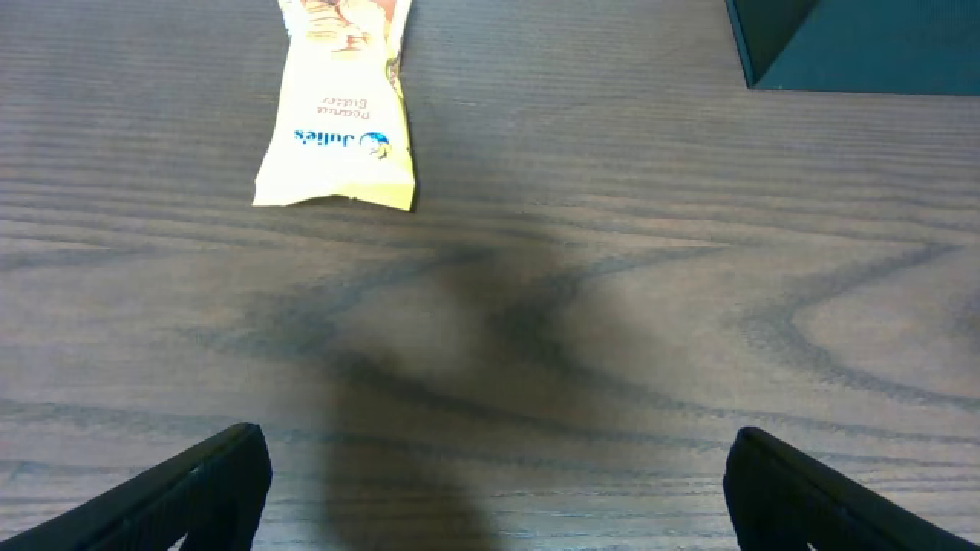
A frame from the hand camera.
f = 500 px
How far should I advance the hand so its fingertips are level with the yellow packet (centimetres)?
13.7 centimeters
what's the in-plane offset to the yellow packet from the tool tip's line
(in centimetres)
6.4 centimeters to the left, then 2.7 centimeters up
